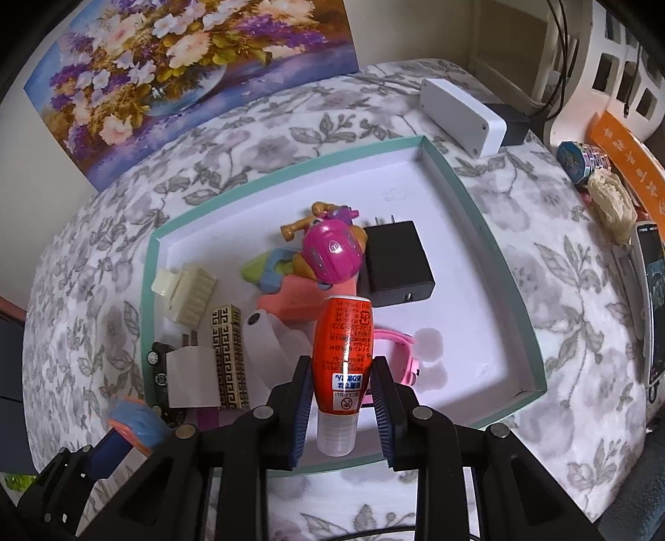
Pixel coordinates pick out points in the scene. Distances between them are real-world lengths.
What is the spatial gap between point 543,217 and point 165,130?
22.32 inches

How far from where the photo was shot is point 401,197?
0.710 feet

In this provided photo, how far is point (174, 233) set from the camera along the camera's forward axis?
23.9 cm

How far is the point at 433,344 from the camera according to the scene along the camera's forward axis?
0.536 ft

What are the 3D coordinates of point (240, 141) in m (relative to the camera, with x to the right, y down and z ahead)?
(-0.123, -0.176, 0.304)

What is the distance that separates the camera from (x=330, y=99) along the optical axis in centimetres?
30.9

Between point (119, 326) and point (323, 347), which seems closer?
point (323, 347)

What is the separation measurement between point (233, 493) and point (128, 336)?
0.905ft

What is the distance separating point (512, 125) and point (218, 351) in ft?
1.166

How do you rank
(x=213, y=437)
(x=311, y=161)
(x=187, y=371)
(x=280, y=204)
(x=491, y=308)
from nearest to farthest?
(x=213, y=437), (x=187, y=371), (x=491, y=308), (x=311, y=161), (x=280, y=204)

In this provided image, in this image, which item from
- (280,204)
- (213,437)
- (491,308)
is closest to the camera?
(213,437)

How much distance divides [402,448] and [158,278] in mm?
226

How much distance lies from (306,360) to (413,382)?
76 millimetres

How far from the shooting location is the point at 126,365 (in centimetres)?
20.8

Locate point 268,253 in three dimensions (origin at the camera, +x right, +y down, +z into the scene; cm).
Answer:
(-5.1, -1.4, 20.4)

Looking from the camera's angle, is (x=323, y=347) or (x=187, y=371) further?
(x=187, y=371)

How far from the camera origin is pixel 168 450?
0.052 metres

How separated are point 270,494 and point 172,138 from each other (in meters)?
0.536

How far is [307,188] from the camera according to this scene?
23.9cm

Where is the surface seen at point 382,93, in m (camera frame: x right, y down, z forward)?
(0.067, -0.250, 0.298)

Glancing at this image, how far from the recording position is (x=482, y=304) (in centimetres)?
16.7

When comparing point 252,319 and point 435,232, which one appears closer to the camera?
point 252,319

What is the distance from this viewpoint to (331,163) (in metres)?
0.223
